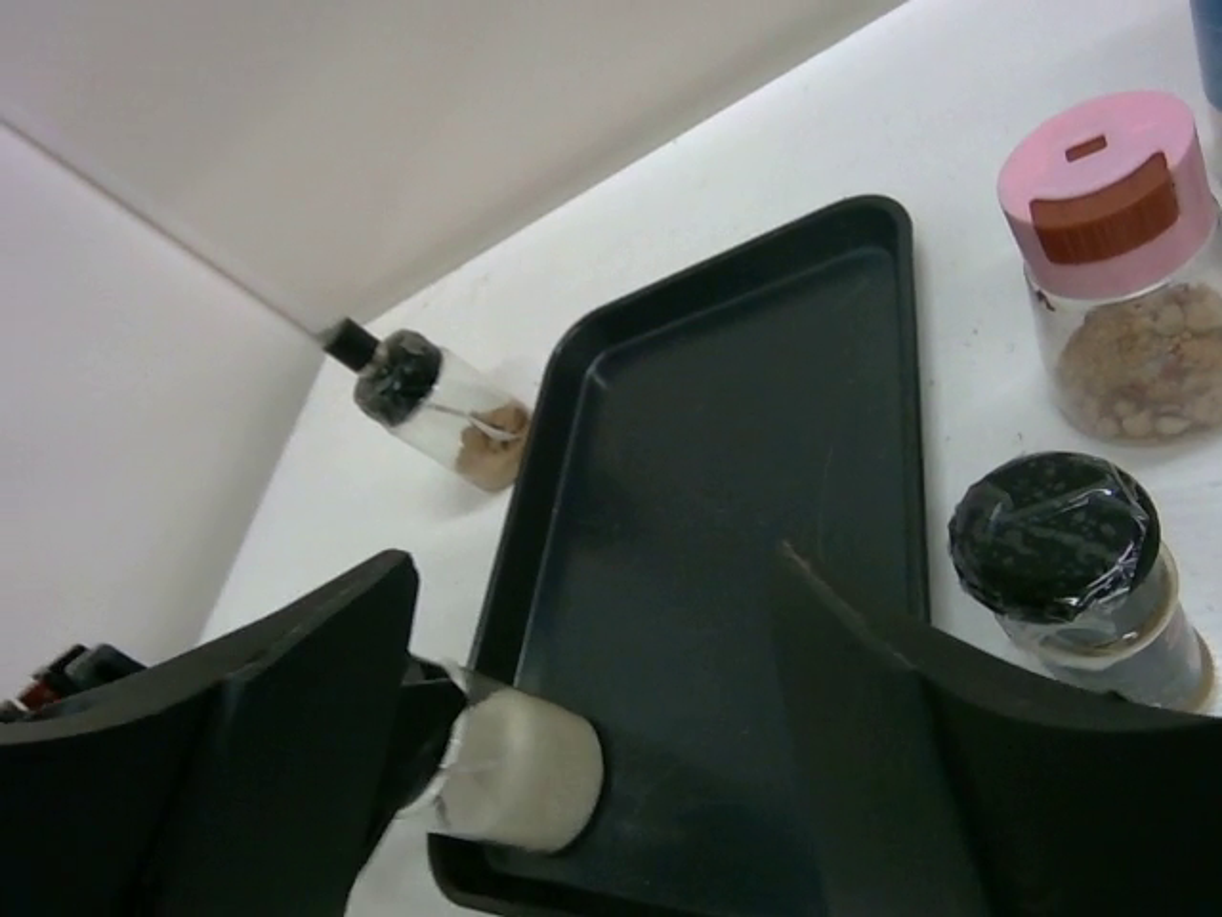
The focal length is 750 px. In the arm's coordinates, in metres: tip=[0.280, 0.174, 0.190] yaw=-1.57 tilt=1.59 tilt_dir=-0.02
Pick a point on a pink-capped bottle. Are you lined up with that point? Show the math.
Pink-capped bottle: pixel (1110, 205)
Spot straight below the gripper: (932, 783)
Offset right in the picture ≈ 0.119 m
Offset up in the picture ≈ 0.089 m
Picture right, in the arm's axes = (cos(yaw), sin(yaw)) = (cos(-1.57), sin(-1.57)) = (0.001, -1.000)
Picture up, in the arm's axes = (-sin(yaw), cos(yaw)) = (1.000, 0.001)
Move = offset right * picture right + offset up * picture up = 0.119 * (0.001, -1.000) + 0.089 * (1.000, 0.001) = (0.089, -0.119) m
New position = tip + move = (0.280, 0.174) + (0.089, -0.119) = (0.369, 0.055) m
Length of the move = sqrt(0.089^2 + (-0.119)^2) = 0.149 m
Lined up (within 0.02 m)? 0.149 >= 0.02, so no
